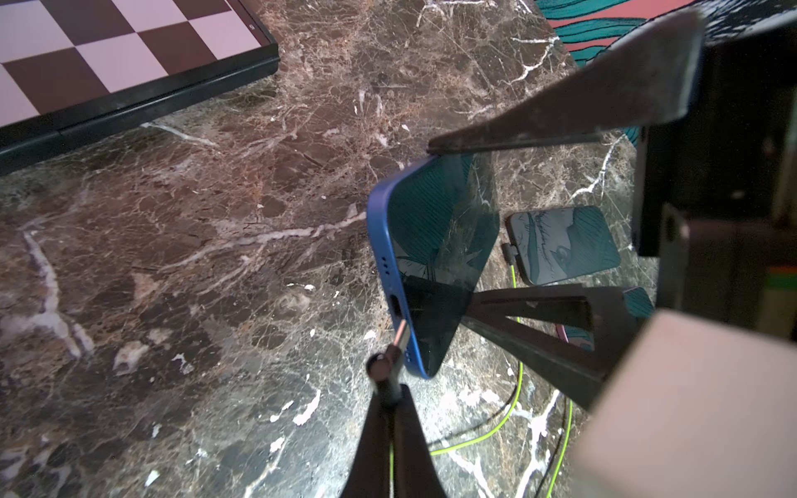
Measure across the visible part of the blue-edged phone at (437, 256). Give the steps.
Actual size ≈ 7.0 cm
Opposite edges: (425, 158), (448, 346)
Apparent size = sqrt((448 - 425)^2 + (346 - 158)^2) = 189 px
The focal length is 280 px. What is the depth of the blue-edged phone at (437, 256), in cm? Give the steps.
Distance = focal length * actual size / apparent size = 280 * 7.0 / 189 = 10.4 cm
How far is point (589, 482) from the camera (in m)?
0.027
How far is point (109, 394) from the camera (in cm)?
14.5
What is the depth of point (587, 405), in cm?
9.8
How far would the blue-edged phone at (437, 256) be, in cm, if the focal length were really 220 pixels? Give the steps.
Distance = focal length * actual size / apparent size = 220 * 7.0 / 189 = 8.1 cm
